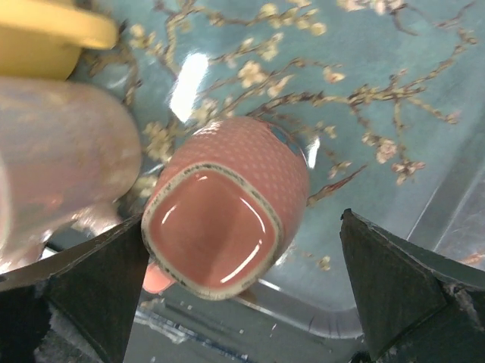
The tray seen at (x=395, y=87) — how far ahead of the fingertips along the approach axis?
a) 90 millimeters b) 41 millimeters
=> a
The yellow ceramic mug seen at (x=20, y=38) is to the right of the end effector, true?
a) Yes b) No
=> b
Is the tray seen at (x=395, y=87) positioned to the left or right of the gripper in this frame?
a) left b) right
=> b
The yellow ceramic mug seen at (x=20, y=38): still ahead of the fingertips after they advance 140 millimeters in the direction they face?
a) No b) Yes
=> a
how much do we shift the wrist sideways to center the fingers on the pale pink glazed ceramic mug seen at (x=226, y=208)
(Unit: mm)
=> Left by 7 millimeters
